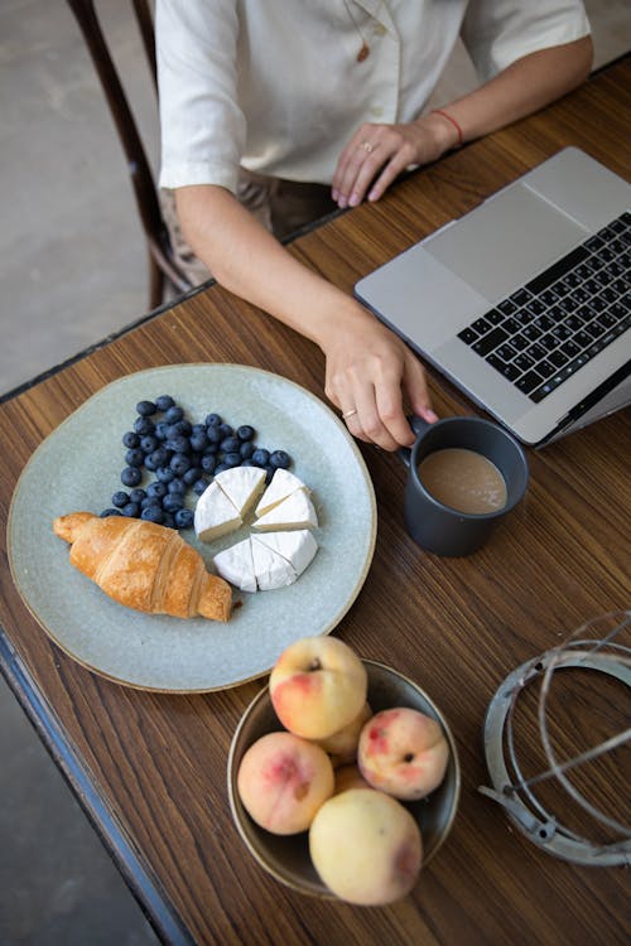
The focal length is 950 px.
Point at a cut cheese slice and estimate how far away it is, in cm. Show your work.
Pixel: (289, 513)
Opposite edges: (253, 526), (313, 507)
Apparent span = sqrt((313 - 253)^2 + (526 - 507)^2) = 63 px
Actual span: about 4.9 cm
Depth = focal length * actual span / apparent span = 950 * 4.9 / 63 = 73.9 cm
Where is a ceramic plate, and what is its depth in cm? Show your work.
Pixel: (260, 614)
Opposite edges: (15, 584), (369, 478)
Apparent span = sqrt((369 - 15)^2 + (584 - 478)^2) = 370 px
Actual span: about 28.4 cm
Depth = focal length * actual span / apparent span = 950 * 28.4 / 370 = 72.9 cm
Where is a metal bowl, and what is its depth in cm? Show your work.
Pixel: (298, 846)
Opposite edges: (240, 834), (449, 730)
Apparent span = sqrt((449 - 240)^2 + (834 - 730)^2) = 233 px
Actual span: about 14.2 cm
Depth = focal length * actual span / apparent span = 950 * 14.2 / 233 = 57.9 cm
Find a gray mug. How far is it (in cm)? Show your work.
Pixel: (448, 519)
Opposite edges: (434, 553), (482, 419)
Apparent span = sqrt((482 - 434)^2 + (553 - 419)^2) = 142 px
Actual span: about 10.7 cm
Depth = focal length * actual span / apparent span = 950 * 10.7 / 142 = 71.6 cm
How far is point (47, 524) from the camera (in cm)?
74.1
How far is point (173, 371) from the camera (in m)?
0.807
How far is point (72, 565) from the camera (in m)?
0.726
